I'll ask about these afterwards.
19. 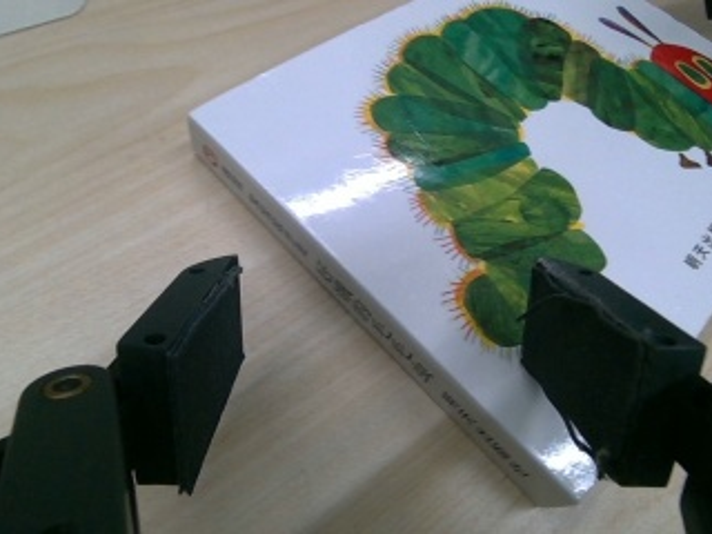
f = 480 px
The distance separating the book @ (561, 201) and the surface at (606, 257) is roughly 2.6 cm.
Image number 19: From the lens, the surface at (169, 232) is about 12.8 cm away.
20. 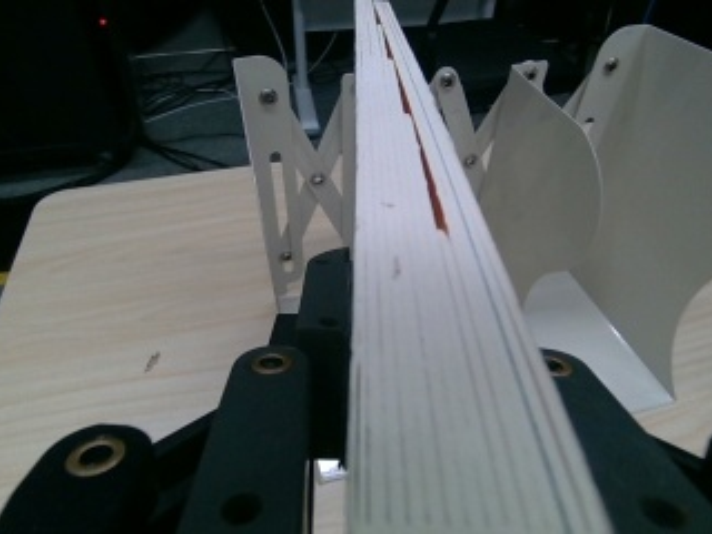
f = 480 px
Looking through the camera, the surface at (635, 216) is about 29.9 cm away.
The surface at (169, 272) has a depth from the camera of 36.4 cm.
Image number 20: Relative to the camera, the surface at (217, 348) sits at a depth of 31.5 cm.
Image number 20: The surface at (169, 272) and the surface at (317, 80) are 183.6 cm apart.
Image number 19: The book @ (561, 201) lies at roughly 13.4 cm from the camera.
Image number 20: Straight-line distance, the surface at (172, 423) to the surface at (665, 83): 33.5 cm.
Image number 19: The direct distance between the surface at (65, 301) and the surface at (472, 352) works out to 9.8 cm.
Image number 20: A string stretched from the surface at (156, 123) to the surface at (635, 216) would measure 178.1 cm.
